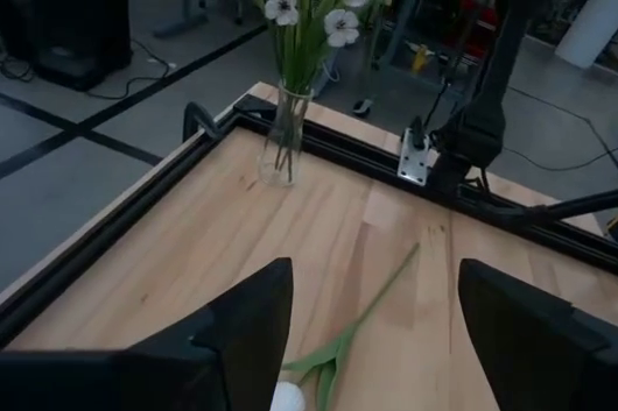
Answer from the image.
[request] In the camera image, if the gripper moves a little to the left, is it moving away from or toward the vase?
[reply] Toward
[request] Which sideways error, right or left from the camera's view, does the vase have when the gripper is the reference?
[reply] Left
